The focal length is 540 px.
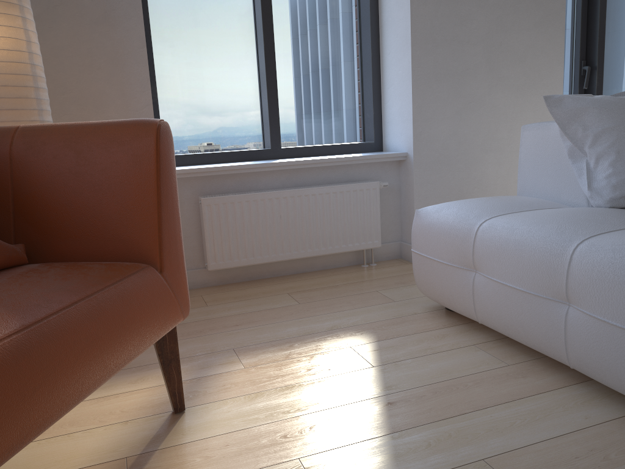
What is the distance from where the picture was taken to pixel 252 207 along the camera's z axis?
2.65 meters

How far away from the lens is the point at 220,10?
2855 millimetres

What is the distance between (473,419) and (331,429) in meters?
0.36

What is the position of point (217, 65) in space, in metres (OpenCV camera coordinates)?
(-0.51, -0.91, 2.90)

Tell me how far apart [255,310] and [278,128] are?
3.58 ft

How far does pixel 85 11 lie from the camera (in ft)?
7.31

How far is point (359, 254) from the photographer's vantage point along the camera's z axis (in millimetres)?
2997

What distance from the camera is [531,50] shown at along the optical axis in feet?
9.90

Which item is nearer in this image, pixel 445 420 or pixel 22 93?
pixel 445 420

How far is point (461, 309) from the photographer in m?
1.98

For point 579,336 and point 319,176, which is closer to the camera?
point 579,336

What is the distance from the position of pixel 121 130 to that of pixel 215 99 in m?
1.64

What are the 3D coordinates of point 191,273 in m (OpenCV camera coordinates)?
(-0.60, 0.20, 2.69)

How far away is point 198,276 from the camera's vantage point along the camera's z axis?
2.70 m

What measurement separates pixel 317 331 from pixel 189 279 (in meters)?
0.92

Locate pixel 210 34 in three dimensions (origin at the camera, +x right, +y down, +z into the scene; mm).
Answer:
(-537, -1056, 2858)

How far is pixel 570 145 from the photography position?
6.60 feet

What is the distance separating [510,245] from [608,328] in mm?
404

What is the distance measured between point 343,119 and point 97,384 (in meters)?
2.41

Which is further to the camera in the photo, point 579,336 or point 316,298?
point 316,298

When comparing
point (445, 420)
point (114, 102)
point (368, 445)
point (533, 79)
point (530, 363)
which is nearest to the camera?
point (368, 445)

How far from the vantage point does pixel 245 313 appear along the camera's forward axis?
2290mm

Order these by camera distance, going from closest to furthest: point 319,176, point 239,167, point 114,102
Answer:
point 114,102, point 239,167, point 319,176
